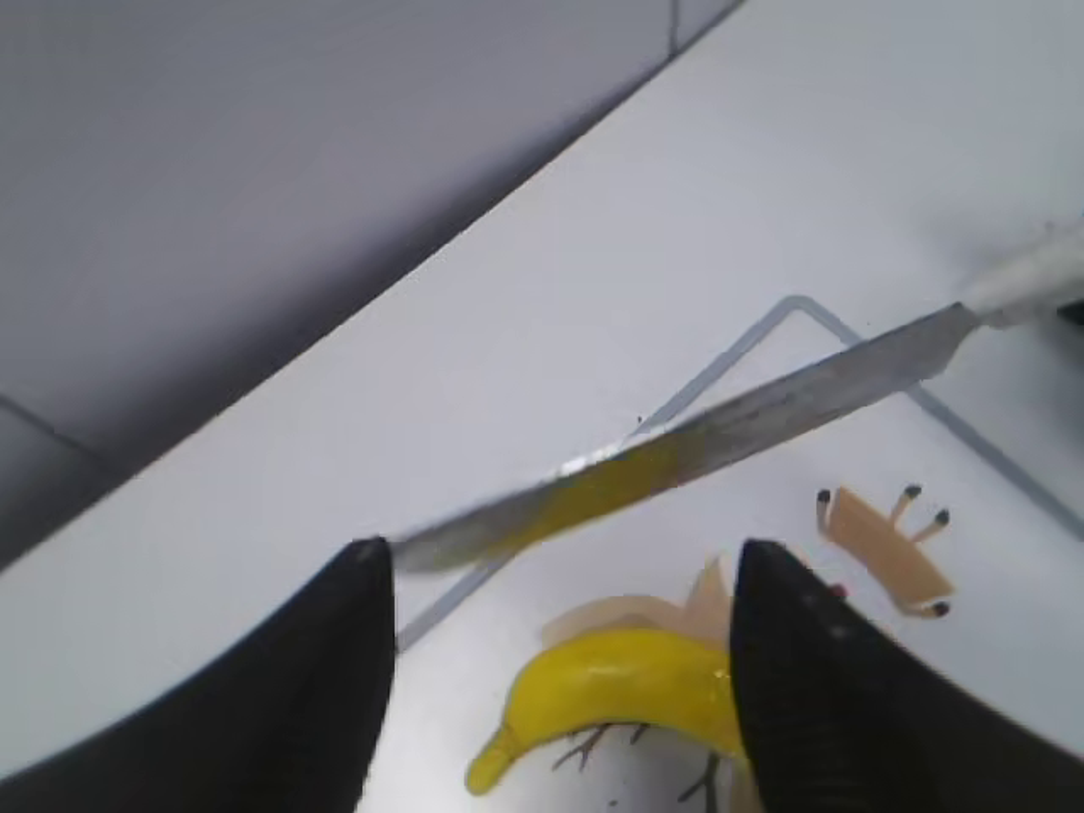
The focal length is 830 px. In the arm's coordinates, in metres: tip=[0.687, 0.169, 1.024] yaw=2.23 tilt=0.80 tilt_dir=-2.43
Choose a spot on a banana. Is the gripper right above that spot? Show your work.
Banana: at (629, 693)
Going straight down, the gripper lands at: (584, 715)
Error right in the picture ≈ 0.017 m
Error up in the picture ≈ 0.007 m
Picture right, in the arm's axes = (cos(yaw), sin(yaw)) = (cos(2.23), sin(2.23)) = (-0.612, 0.790)
Picture up, in the arm's axes = (-sin(yaw), cos(yaw)) = (-0.790, -0.612)
Move = error right × picture right + error up × picture up = 0.017 × (-0.612, 0.790) + 0.007 × (-0.790, -0.612) = (-0.016, 0.009) m
New position = tip + move = (0.687, 0.169) + (-0.016, 0.009) = (0.671, 0.178) m
Length of the move = √((-0.016)² + 0.009²) = 0.018 m
Lined up (within 0.02 m)? 0.018 < 0.02, so yes
